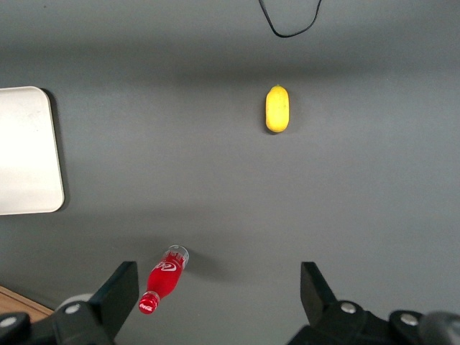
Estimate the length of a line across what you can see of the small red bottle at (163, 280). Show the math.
Actual span ≈ 4.9 cm
Opposite edges: (150, 273), (175, 286)
Span in the image = √((175 - 150)² + (286 - 273)²) = 28 px
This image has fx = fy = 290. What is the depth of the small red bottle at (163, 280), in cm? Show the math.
Depth = focal length · actual span / span in the image = 290 · 4.9 / 28 = 50.8 cm
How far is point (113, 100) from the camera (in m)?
0.568
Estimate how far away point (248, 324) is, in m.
0.625
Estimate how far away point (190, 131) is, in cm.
57.0
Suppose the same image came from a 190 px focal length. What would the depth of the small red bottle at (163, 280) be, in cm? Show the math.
Depth = focal length · actual span / span in the image = 190 · 4.9 / 28 = 33.3 cm
